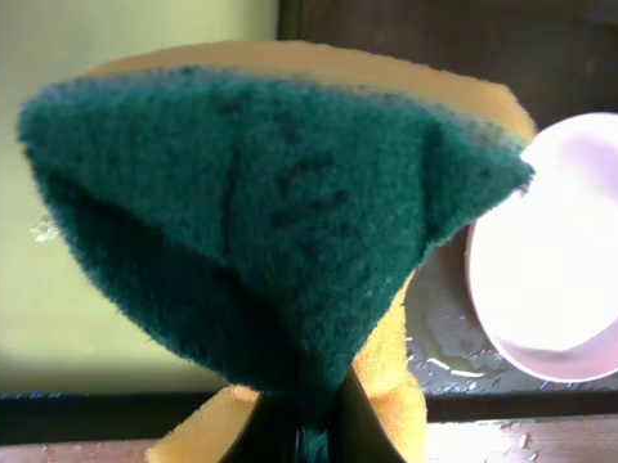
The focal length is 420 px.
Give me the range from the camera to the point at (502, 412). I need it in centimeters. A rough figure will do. 31 centimeters
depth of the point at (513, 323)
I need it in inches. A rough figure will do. 12 inches
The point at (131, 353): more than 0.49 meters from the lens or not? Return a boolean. False
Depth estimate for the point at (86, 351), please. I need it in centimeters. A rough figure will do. 25 centimeters
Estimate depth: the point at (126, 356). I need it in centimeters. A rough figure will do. 25 centimeters
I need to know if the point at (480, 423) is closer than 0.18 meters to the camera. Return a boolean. False
